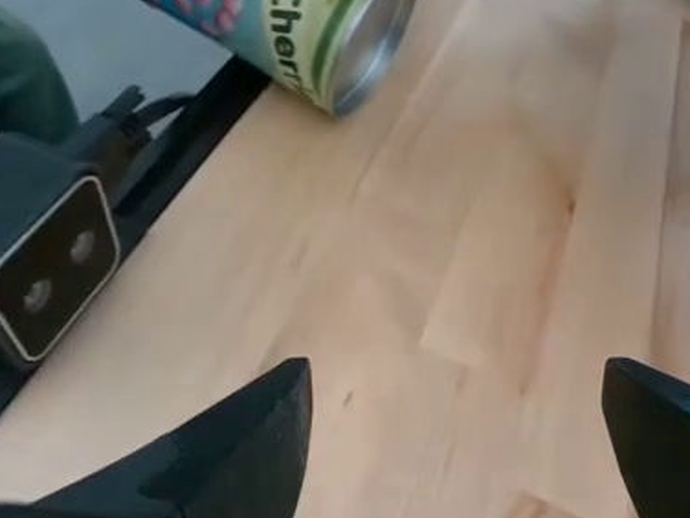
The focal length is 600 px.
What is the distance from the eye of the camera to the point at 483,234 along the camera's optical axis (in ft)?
0.82

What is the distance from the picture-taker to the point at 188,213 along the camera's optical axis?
0.23 meters

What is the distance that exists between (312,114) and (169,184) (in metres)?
0.07

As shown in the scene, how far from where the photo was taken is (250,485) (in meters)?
0.07

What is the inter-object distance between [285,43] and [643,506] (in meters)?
0.20

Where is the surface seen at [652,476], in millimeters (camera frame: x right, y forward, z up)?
(46, 84, -33)

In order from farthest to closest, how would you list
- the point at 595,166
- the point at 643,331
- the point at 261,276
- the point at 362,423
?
the point at 595,166 > the point at 643,331 > the point at 261,276 > the point at 362,423

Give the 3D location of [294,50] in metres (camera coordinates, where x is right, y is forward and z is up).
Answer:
(-0.018, 0.232, 0.079)

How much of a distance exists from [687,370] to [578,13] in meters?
0.24

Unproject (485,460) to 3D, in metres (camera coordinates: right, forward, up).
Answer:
(0.048, 0.197, -0.068)

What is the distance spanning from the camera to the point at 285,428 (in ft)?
0.28

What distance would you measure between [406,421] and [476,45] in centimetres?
21.7

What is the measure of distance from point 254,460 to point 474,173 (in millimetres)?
215

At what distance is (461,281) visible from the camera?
0.770ft

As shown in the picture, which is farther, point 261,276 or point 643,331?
point 643,331

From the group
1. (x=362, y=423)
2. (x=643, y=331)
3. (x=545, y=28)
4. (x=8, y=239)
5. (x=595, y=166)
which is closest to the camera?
(x=8, y=239)

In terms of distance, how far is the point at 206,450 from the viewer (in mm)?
70

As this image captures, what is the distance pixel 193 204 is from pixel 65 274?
0.07 meters

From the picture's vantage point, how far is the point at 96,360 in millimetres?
189

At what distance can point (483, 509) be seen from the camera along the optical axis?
18.8 centimetres

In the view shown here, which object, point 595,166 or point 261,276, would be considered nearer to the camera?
point 261,276

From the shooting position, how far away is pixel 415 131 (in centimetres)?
27.5

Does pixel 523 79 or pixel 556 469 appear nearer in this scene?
pixel 556 469
